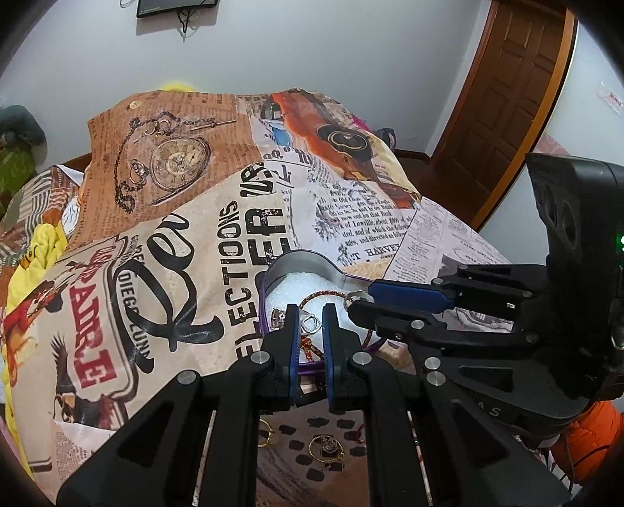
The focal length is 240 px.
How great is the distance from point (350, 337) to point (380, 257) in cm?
16.4

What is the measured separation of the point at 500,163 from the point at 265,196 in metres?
1.89

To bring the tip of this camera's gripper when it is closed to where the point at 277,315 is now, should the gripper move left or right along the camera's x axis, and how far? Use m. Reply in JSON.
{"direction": "left", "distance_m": 0.023}

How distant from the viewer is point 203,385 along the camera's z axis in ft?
0.21

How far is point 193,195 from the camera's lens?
14.09 inches

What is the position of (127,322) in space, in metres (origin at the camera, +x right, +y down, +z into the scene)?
(-0.156, 0.060, 0.151)

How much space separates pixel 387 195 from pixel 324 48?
4.186ft

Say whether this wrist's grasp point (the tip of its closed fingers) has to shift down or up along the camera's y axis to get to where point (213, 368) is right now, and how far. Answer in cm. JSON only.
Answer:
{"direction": "down", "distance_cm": 4.8}

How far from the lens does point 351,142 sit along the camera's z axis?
1.941ft

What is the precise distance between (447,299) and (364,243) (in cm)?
13.9

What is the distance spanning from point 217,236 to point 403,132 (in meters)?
2.01

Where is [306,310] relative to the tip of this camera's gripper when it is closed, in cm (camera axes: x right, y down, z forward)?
(-0.4, 0.7, 3.6)

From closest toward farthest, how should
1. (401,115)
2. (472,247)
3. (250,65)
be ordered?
(472,247)
(250,65)
(401,115)

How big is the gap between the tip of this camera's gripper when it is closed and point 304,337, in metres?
0.03

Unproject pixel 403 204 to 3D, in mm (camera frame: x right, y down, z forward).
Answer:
(128, -66, 317)

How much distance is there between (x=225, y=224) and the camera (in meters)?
0.22

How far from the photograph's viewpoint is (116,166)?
335 mm

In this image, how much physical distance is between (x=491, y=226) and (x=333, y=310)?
1289 mm

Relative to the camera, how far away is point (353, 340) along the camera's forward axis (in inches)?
3.62

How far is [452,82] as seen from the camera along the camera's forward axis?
139.8 cm

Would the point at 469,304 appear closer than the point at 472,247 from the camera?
Yes

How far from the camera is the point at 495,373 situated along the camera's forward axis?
6.8cm

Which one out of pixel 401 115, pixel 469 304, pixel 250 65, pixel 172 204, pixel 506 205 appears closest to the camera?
pixel 469 304

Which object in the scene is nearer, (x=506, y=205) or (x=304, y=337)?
(x=304, y=337)

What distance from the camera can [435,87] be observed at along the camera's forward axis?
142.5 centimetres

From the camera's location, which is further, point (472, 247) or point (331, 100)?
point (331, 100)

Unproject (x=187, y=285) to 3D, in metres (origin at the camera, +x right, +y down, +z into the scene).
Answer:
(-0.108, 0.030, 0.186)
